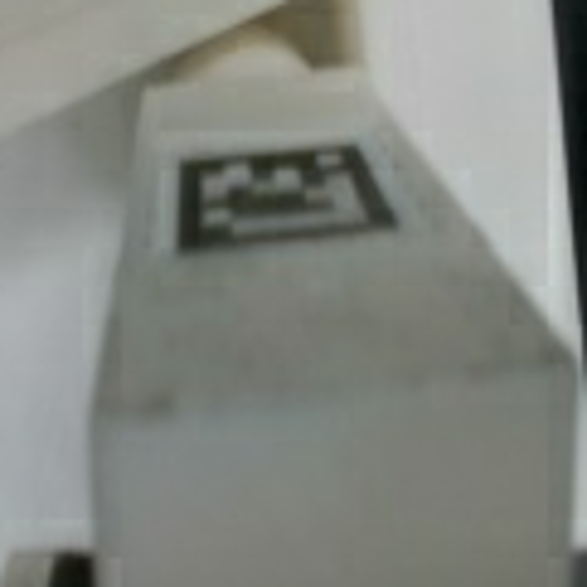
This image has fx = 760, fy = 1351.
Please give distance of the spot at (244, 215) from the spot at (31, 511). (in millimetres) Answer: 89 mm
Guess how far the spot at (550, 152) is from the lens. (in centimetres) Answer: 11.6 cm
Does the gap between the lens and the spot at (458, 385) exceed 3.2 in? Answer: no
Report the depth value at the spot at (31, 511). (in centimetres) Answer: 14.2 cm
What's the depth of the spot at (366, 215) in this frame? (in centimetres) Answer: 6.9 cm
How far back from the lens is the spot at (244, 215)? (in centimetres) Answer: 6.9 cm
